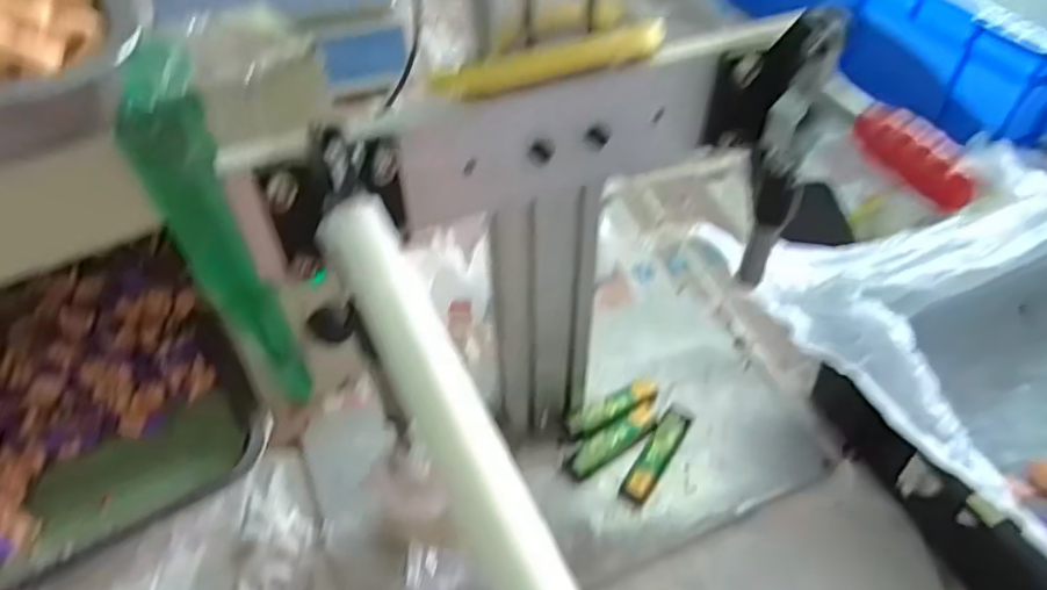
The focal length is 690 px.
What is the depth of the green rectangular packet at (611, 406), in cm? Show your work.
Edges: (567, 432), (654, 381)
Actual size ≈ 7.7 cm
Size in pixels = √((654 - 567)² + (432 - 381)²) = 101 px
Depth = focal length × actual size / size in pixels = 690 × 7.7 / 101 = 52.6 cm
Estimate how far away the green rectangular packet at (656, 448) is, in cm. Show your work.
Edges: (684, 408), (629, 500)
Actual size ≈ 8.0 cm
Size in pixels = √((684 - 629)² + (500 - 408)²) = 107 px
Depth = focal length × actual size / size in pixels = 690 × 8.0 / 107 = 51.6 cm
